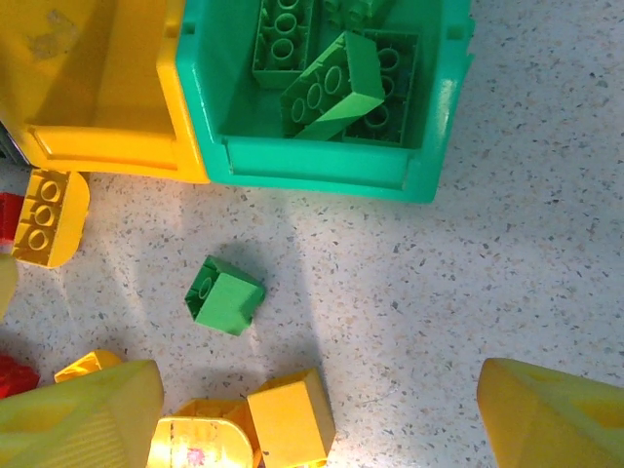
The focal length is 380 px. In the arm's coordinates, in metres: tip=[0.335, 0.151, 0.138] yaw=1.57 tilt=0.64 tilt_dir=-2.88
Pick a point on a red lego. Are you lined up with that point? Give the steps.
Red lego: pixel (12, 202)
Spot straight below the gripper: (360, 334)
Offset right in the image: about -0.226 m
Offset up in the image: about 0.084 m
Image right, in the arm's axes = (cos(yaw), sin(yaw)) = (cos(1.57), sin(1.57)) = (0.001, 1.000)
Image up, in the arm's axes = (-sin(yaw), cos(yaw)) = (-1.000, 0.001)
Move = offset right * image right + offset up * image up = -0.226 * (0.001, 1.000) + 0.084 * (-1.000, 0.001) = (-0.084, -0.226) m
Target = tip + move = (0.335, 0.151) + (-0.084, -0.226) = (0.251, -0.075) m
Length of the move = sqrt((-0.084)^2 + (-0.226)^2) = 0.241 m
Lined up (within 0.02 m)? 0.241 >= 0.02, so no
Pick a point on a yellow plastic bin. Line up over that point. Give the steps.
Yellow plastic bin: pixel (92, 97)
Spot straight below the gripper: (360, 334)
Offset right in the image: about -0.179 m
Offset up in the image: about 0.158 m
Image right, in the arm's axes = (cos(yaw), sin(yaw)) = (cos(1.57), sin(1.57)) = (0.001, 1.000)
Image up, in the arm's axes = (-sin(yaw), cos(yaw)) = (-1.000, 0.001)
Move = offset right * image right + offset up * image up = -0.179 * (0.001, 1.000) + 0.158 * (-1.000, 0.001) = (-0.158, -0.179) m
Target = tip + move = (0.335, 0.151) + (-0.158, -0.179) = (0.177, -0.028) m
Length of the move = sqrt((-0.158)^2 + (-0.179)^2) = 0.239 m
Lined up already (within 0.02 m)? 0.239 >= 0.02, so no
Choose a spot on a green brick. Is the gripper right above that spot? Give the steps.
Green brick: pixel (224, 296)
Spot straight below the gripper: (360, 334)
Offset right in the image: about -0.070 m
Offset up in the image: about 0.021 m
Image right, in the arm's axes = (cos(yaw), sin(yaw)) = (cos(1.57), sin(1.57)) = (0.001, 1.000)
Image up, in the arm's axes = (-sin(yaw), cos(yaw)) = (-1.000, 0.001)
Move = offset right * image right + offset up * image up = -0.070 * (0.001, 1.000) + 0.021 * (-1.000, 0.001) = (-0.021, -0.070) m
Target = tip + move = (0.335, 0.151) + (-0.021, -0.070) = (0.314, 0.081) m
Length of the move = sqrt((-0.021)^2 + (-0.070)^2) = 0.073 m
Lined up (within 0.02 m)? 0.073 >= 0.02, so no
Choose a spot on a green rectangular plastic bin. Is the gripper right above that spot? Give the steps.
Green rectangular plastic bin: pixel (246, 148)
Spot straight below the gripper: (360, 334)
Offset right in the image: about -0.051 m
Offset up in the image: about 0.095 m
Image right, in the arm's axes = (cos(yaw), sin(yaw)) = (cos(1.57), sin(1.57)) = (0.001, 1.000)
Image up, in the arm's axes = (-sin(yaw), cos(yaw)) = (-1.000, 0.001)
Move = offset right * image right + offset up * image up = -0.051 * (0.001, 1.000) + 0.095 * (-1.000, 0.001) = (-0.095, -0.051) m
Target = tip + move = (0.335, 0.151) + (-0.095, -0.051) = (0.240, 0.100) m
Length of the move = sqrt((-0.095)^2 + (-0.051)^2) = 0.108 m
Lined up (within 0.02 m)? 0.108 >= 0.02, so no
